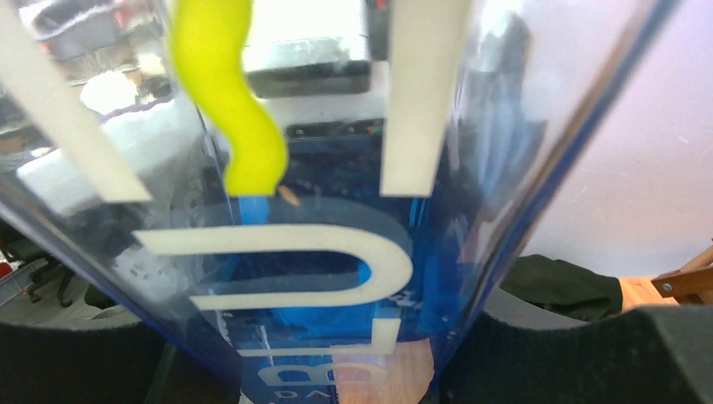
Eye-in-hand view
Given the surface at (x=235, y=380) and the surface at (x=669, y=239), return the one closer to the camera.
surface at (x=235, y=380)
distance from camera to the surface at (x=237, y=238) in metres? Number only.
0.054
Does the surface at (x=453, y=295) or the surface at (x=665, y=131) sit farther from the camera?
surface at (x=665, y=131)
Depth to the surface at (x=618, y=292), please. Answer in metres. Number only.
0.526
